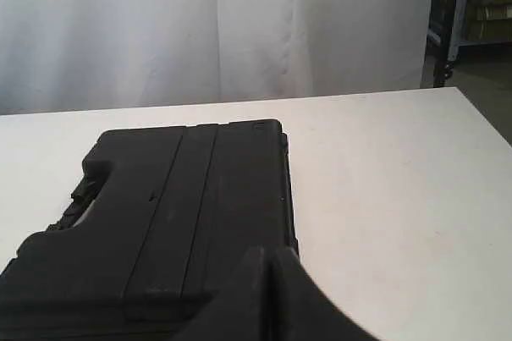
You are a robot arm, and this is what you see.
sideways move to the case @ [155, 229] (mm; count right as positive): -86
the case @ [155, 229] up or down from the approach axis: down
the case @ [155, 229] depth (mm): 335
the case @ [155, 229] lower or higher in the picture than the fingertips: higher
